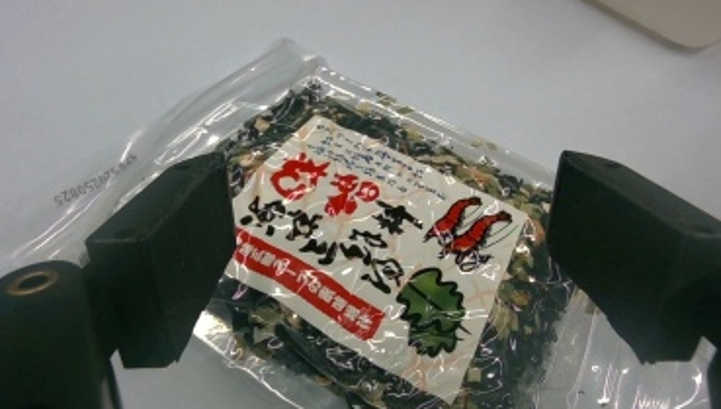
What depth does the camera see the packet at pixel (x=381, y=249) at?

roughly 17.8 centimetres

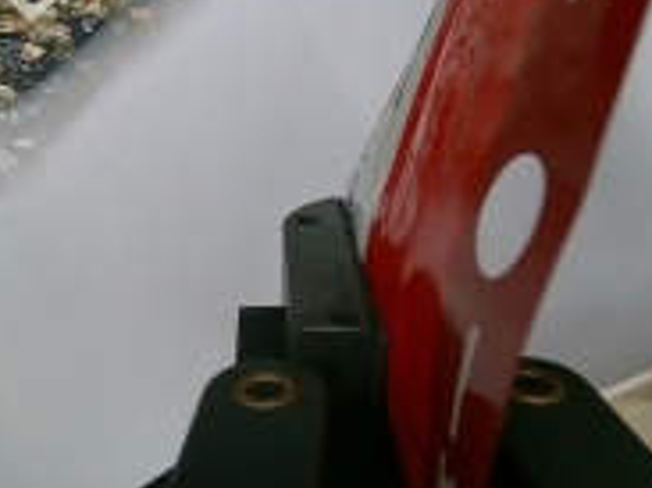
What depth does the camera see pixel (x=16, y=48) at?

roughly 33.6 centimetres

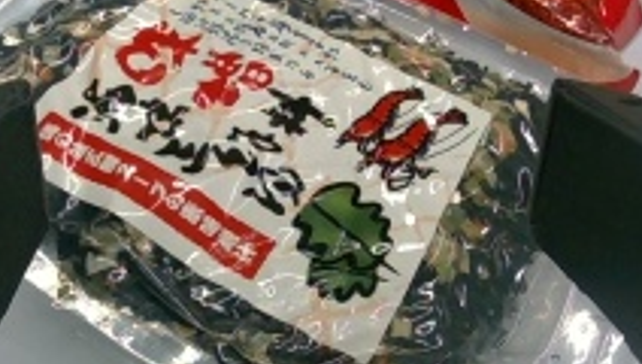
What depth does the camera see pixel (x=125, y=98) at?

roughly 19.3 centimetres

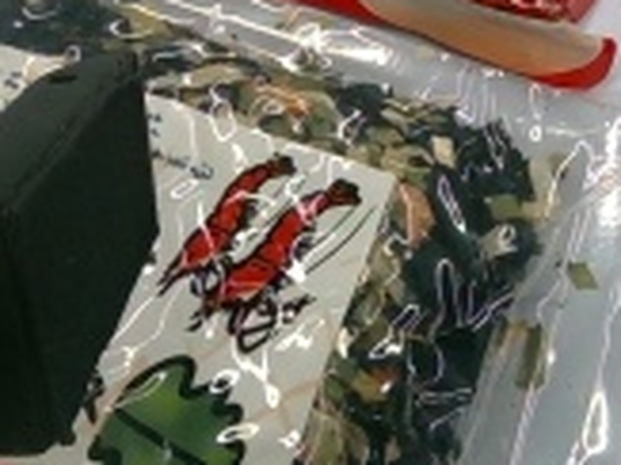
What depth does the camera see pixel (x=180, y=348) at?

roughly 16.2 centimetres

